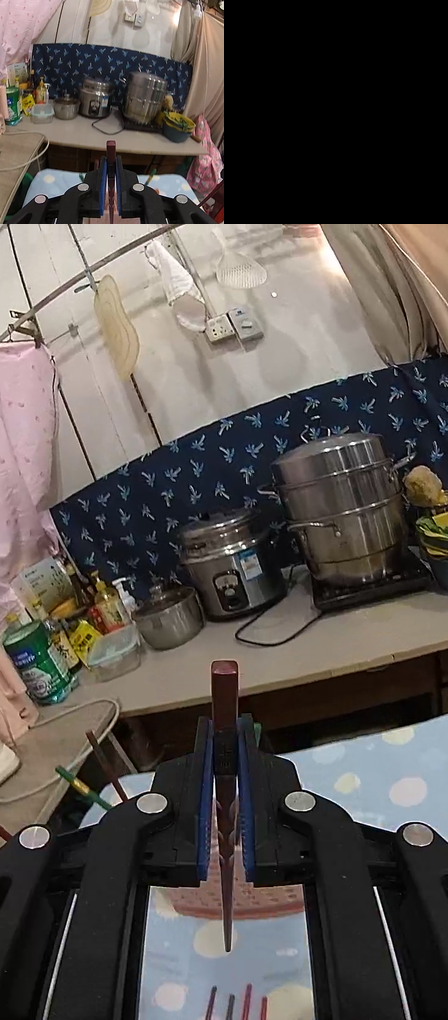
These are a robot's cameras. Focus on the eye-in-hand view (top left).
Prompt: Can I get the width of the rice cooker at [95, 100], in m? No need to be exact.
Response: 0.20

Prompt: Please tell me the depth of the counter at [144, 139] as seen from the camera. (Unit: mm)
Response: 843

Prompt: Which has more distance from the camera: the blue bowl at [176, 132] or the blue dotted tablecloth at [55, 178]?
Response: blue bowl

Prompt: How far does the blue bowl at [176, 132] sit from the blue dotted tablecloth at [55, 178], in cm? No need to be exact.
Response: 74

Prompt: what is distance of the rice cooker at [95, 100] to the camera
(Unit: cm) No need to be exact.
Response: 91

